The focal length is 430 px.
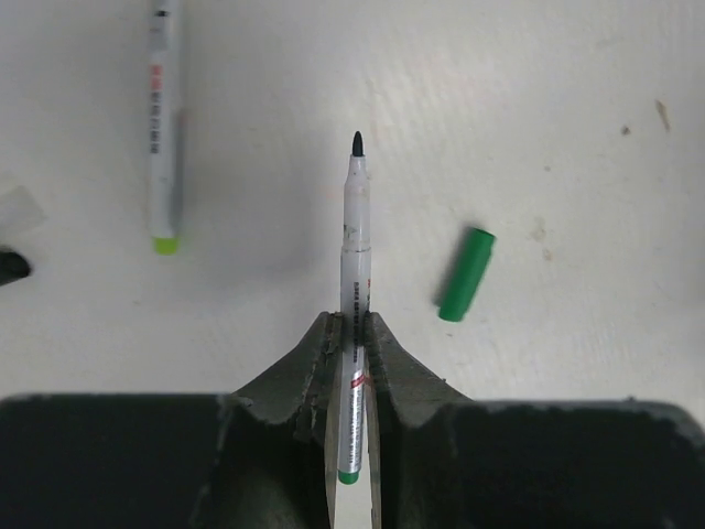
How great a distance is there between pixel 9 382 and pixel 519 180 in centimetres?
24.2

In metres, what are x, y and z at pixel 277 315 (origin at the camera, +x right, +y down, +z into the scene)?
(-0.034, 0.021, 0.194)

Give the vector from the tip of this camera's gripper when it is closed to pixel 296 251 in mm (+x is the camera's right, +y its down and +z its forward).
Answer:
(-24, -25, 34)

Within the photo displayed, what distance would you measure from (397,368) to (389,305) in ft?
0.346

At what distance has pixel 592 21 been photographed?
0.162 m

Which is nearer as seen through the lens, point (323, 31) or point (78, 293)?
point (323, 31)

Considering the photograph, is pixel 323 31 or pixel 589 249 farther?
pixel 589 249

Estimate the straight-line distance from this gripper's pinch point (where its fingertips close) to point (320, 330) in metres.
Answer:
0.029

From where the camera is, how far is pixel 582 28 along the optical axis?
0.532ft

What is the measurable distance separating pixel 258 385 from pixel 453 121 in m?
0.132

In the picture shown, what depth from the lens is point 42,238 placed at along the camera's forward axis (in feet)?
0.557

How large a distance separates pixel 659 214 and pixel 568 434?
209 mm

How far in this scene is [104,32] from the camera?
14.6 cm

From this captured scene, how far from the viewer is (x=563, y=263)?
20.0cm

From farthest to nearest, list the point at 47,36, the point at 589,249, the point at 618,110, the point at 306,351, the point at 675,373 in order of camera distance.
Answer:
the point at 675,373 → the point at 589,249 → the point at 618,110 → the point at 47,36 → the point at 306,351

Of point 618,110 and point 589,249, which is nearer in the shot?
point 618,110

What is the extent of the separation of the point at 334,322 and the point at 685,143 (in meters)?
0.173

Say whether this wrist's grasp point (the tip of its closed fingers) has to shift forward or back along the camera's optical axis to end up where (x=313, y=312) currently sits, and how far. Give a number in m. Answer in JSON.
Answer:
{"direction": "forward", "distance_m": 0.046}

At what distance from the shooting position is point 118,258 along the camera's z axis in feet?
0.578

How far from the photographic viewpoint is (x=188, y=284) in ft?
0.603

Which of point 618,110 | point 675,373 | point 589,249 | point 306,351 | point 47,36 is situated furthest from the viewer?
point 675,373

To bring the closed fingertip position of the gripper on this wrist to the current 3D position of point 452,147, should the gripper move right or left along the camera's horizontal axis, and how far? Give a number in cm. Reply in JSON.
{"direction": "right", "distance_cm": 4.0}

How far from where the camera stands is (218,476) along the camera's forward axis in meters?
0.033

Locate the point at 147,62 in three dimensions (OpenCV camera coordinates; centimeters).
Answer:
(-7.3, -7.3, 15.1)

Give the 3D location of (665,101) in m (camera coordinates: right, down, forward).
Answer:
(0.129, -0.069, 0.176)

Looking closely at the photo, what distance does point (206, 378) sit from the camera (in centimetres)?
20.2

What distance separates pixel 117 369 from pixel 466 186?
175 millimetres
